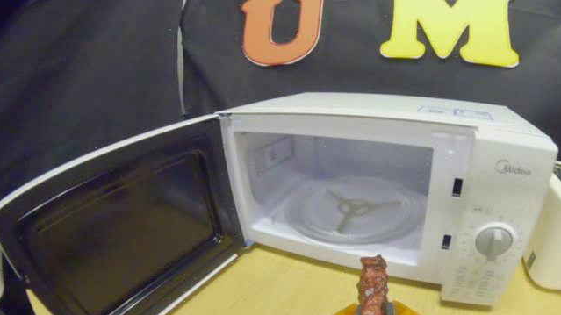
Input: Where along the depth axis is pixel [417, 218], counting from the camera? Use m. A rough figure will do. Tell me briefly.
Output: The range from the camera to pixel [417, 218] is 0.39 m.
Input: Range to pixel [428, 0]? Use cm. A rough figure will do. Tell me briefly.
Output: Pixel [428, 0] is at a depth of 53 cm.
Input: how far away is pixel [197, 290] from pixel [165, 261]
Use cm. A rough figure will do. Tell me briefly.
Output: From pixel [165, 261] to pixel [197, 290] it is 8 cm.
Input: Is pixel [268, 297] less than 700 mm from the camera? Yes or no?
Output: yes
